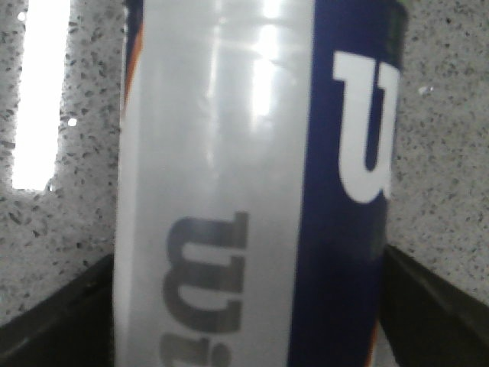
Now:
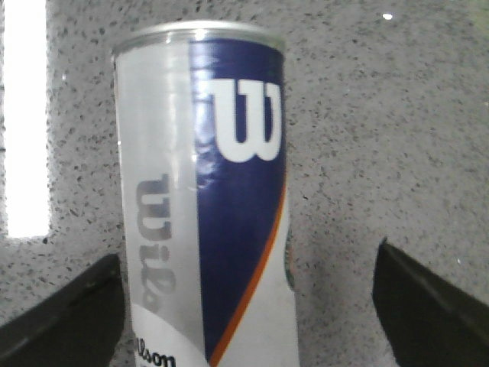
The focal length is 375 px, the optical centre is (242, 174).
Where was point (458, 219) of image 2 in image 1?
out of view
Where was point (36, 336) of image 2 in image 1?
on the gripper
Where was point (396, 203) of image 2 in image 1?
[472, 255]
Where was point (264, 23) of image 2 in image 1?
out of view
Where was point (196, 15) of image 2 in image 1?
out of view
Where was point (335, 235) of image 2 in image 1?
hidden
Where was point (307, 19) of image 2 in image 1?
out of view
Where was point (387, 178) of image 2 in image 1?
[466, 219]
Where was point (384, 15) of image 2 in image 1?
out of view
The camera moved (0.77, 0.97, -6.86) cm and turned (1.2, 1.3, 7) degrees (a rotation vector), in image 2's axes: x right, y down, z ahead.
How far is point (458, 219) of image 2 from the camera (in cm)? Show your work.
Same point in image 1: out of view, so can't triangulate
Estimated depth: about 27.0 cm
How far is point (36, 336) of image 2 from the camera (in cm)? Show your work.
Same point in image 1: it moves with the camera, so can't triangulate
Estimated depth: about 7.3 cm
